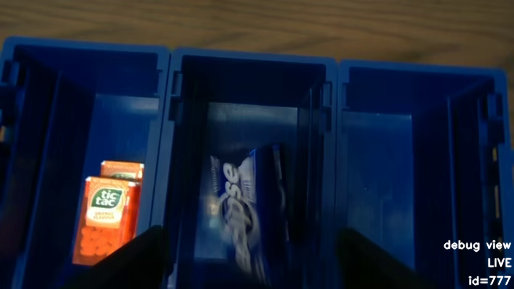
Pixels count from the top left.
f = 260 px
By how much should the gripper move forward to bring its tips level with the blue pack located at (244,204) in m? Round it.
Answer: 0.07 m
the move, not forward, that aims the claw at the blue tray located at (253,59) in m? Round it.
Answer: 0.00 m to the left, 0.04 m up
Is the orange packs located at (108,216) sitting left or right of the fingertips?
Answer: Left
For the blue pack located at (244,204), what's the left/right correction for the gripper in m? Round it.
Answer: 0.01 m to the left
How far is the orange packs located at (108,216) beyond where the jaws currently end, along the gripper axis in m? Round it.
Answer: 0.07 m
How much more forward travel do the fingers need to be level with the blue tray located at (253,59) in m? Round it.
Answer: 0.10 m
